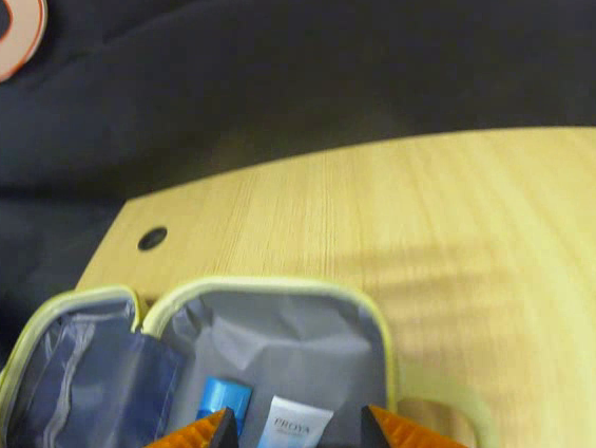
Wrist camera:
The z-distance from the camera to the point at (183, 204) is 54 centimeters.
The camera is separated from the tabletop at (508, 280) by 29 centimeters.
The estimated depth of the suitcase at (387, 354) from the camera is 19 centimeters.
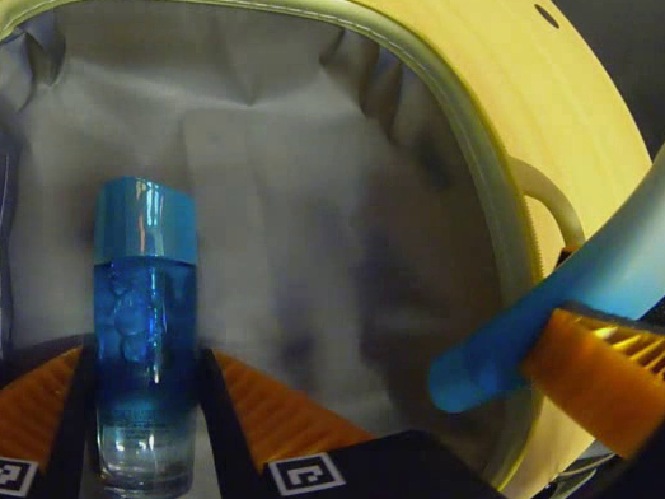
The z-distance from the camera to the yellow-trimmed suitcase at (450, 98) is 18 centimeters.
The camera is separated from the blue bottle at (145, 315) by 12 centimeters.
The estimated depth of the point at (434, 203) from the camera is 21 centimeters.
